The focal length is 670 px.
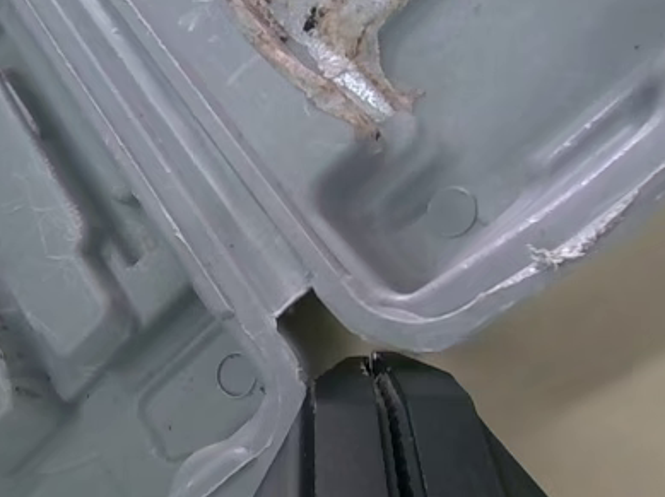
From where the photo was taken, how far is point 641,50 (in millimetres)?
102

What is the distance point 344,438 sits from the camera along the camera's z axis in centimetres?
7.2

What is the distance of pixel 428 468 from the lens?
6.6 cm

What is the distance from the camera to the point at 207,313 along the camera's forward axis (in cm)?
12.2

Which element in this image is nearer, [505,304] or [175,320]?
[505,304]

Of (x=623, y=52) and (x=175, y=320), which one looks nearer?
(x=623, y=52)

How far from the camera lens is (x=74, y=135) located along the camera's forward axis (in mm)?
136

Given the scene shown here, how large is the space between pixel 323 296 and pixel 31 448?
77 mm

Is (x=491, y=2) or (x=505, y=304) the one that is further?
(x=491, y=2)

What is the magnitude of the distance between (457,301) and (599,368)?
32 millimetres

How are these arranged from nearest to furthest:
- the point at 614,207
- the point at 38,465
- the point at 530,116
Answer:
the point at 614,207
the point at 530,116
the point at 38,465

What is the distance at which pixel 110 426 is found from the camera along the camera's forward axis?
12.7 centimetres

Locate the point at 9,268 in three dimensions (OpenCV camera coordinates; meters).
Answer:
(-0.062, 0.004, 0.126)

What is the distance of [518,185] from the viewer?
10.4cm

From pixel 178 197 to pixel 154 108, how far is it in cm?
1.7

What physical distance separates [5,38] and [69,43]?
0.039 m

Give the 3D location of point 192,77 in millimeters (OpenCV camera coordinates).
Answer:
(-24, -28, 114)

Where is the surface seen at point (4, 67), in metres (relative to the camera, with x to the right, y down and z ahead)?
(-0.074, -0.041, 0.152)

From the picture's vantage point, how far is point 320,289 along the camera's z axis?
96mm

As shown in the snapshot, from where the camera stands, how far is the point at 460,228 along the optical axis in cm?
10.6

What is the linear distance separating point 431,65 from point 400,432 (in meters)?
0.066

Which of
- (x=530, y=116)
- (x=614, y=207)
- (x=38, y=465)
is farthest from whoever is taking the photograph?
(x=38, y=465)
